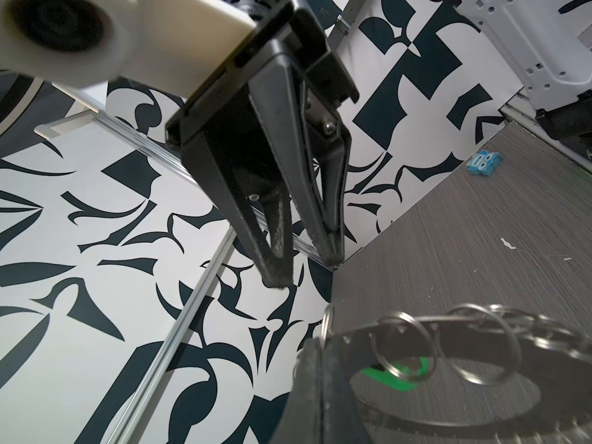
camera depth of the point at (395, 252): 0.695 m
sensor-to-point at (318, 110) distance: 0.124 m
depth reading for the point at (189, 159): 0.130 m
